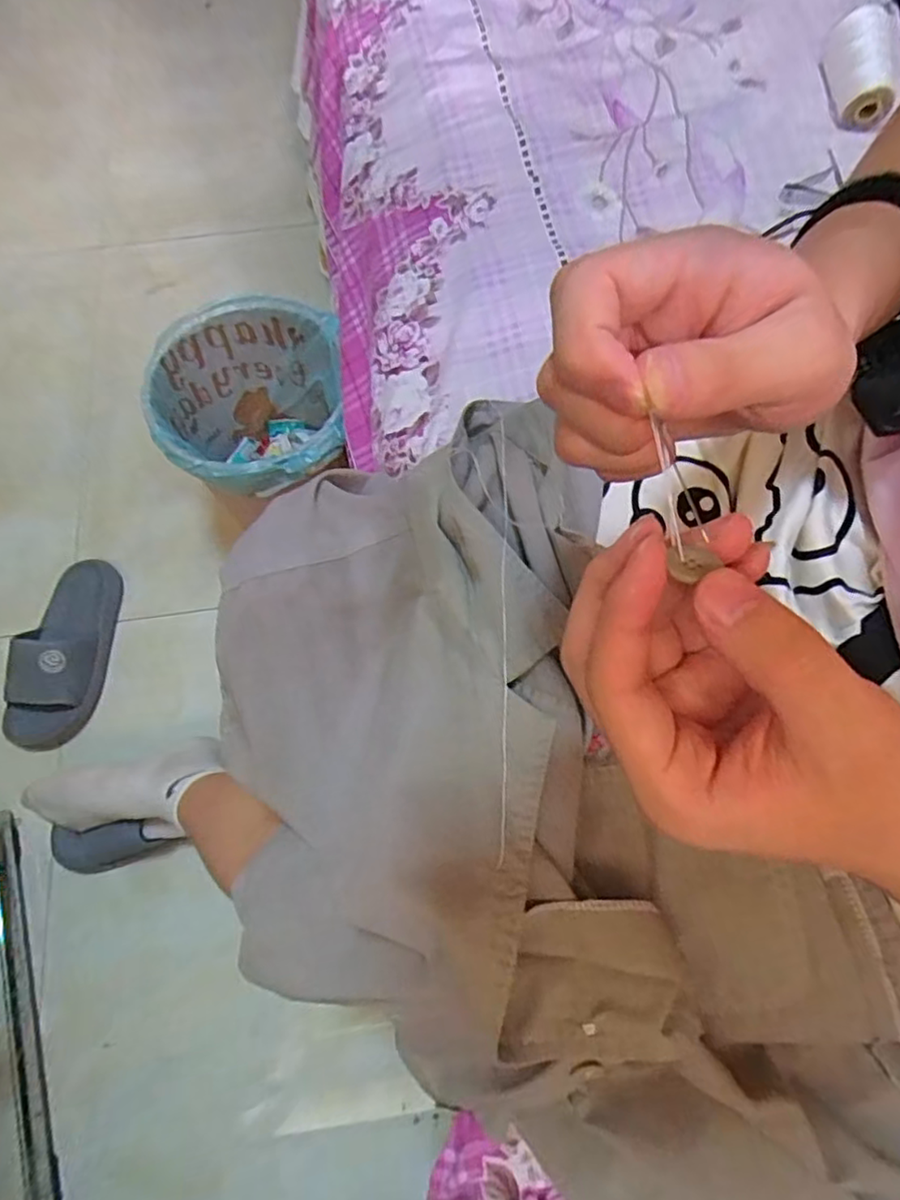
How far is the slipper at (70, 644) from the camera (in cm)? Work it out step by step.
Opposite edges: (80, 561), (39, 752)
Real size across the view ≈ 27.8 cm
Size in pixels = √((80 − 39)² + (752 − 561)²) = 195 px
Focal length ≈ 620 px
Depth = focal length × real size ÷ size in pixels = 620 × 27.8 ÷ 195 = 88.4 cm
